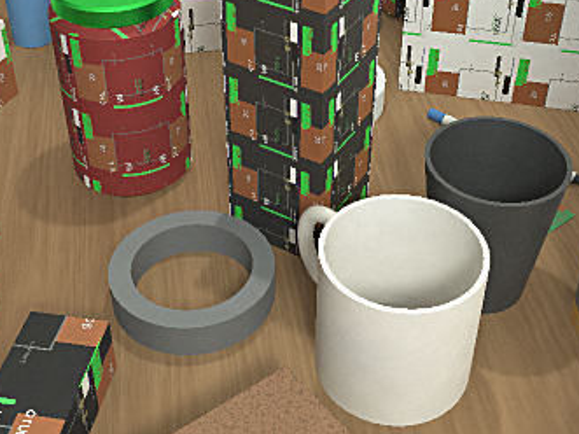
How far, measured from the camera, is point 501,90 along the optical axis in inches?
29.66

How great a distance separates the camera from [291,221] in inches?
23.86

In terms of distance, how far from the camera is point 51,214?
65.6cm

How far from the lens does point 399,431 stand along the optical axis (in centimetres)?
52.1

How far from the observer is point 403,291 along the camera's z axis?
578 millimetres

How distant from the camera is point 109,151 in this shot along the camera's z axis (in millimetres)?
636

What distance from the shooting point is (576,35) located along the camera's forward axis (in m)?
0.707

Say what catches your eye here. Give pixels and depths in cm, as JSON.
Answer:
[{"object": "mug", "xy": [401, 272], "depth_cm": 56.8}, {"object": "box", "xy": [299, 72], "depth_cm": 52.6}]

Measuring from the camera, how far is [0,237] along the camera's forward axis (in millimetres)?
638
